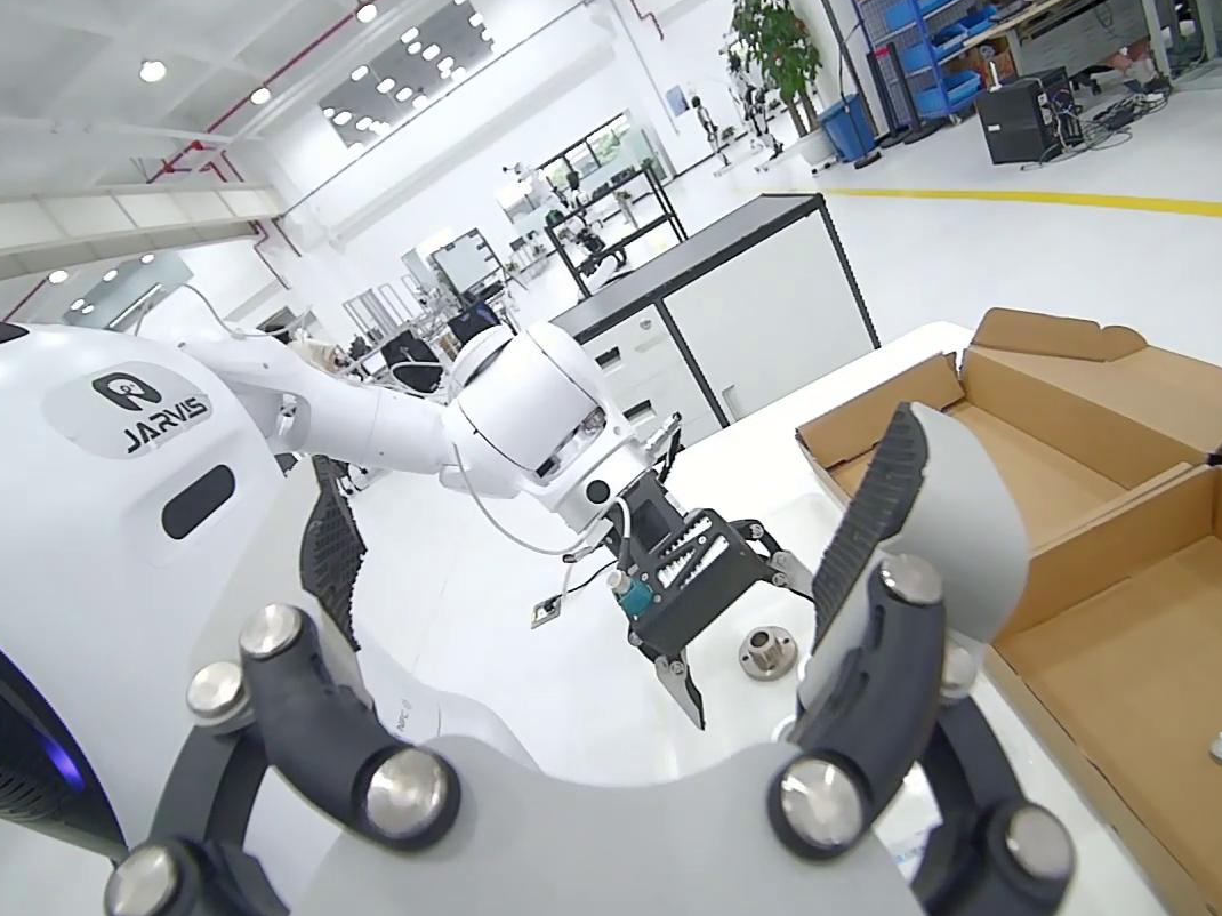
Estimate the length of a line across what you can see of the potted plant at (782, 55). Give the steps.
Actual size: about 43.8 cm
Edges: (761, 69), (810, 37)
Size in pixels = sqrt((810 - 761)^2 + (69 - 37)^2) = 59 px
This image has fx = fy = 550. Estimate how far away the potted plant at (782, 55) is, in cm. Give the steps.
Depth = focal length * actual size / size in pixels = 550 * 43.8 / 59 = 408.3 cm
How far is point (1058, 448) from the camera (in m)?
0.54
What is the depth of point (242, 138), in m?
6.05
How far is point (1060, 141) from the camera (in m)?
2.86
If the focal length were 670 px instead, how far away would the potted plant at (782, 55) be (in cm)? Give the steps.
Depth = focal length * actual size / size in pixels = 670 * 43.8 / 59 = 497.4 cm
